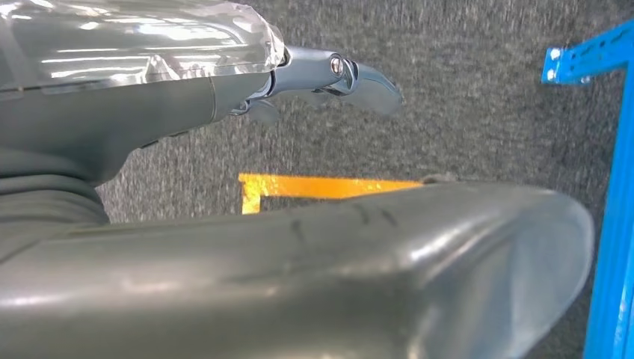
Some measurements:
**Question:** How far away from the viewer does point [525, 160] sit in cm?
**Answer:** about 27.0 cm

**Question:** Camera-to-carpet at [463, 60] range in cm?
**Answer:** about 26.7 cm

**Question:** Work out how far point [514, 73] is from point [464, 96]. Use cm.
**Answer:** about 4.3 cm

